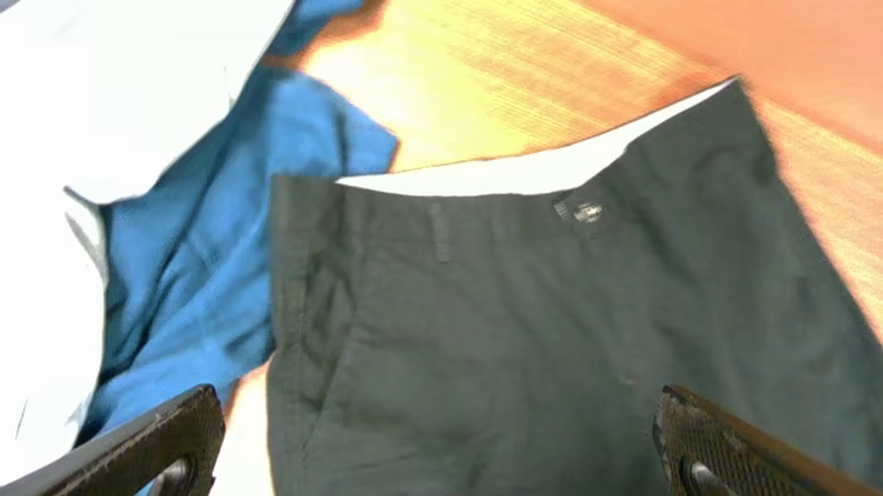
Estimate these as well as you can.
Q: Tell me the sideways distance I'd have to cover to line up with the small button near [587, 211].
a) 12 centimeters right
b) 12 centimeters left
A: a
Q: Along the direction of approach, how far does the small button near [587, 211] lie ahead of the tips?
a) 27 centimeters
b) 46 centimeters
A: a
